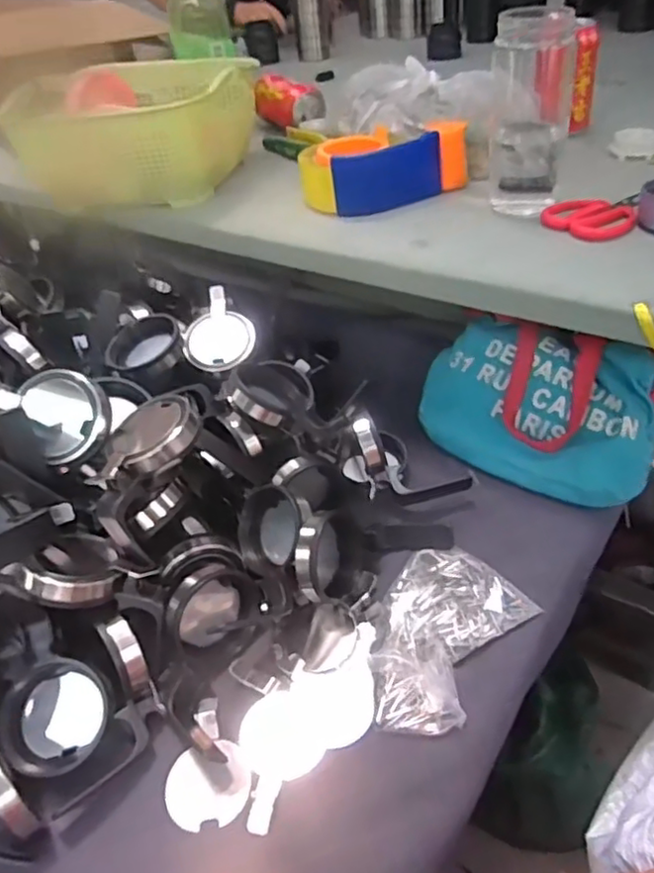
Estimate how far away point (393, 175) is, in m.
0.644
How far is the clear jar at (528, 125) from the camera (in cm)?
56.9
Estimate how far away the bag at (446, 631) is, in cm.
49.6
